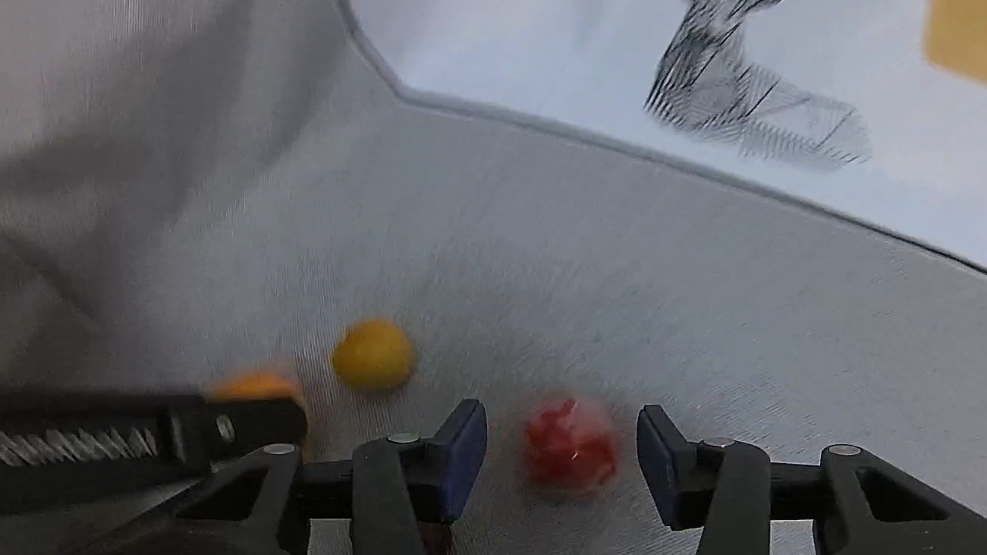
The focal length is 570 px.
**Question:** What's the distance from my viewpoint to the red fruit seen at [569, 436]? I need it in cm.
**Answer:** Looks like 16.5 centimetres.

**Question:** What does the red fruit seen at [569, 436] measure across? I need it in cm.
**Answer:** Looks like 2.8 centimetres.

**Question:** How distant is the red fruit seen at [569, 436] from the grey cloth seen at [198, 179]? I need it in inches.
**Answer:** Roughly 8.3 inches in a straight line.

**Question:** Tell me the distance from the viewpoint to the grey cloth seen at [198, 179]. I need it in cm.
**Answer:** The camera is 23.1 centimetres from the grey cloth seen at [198, 179].

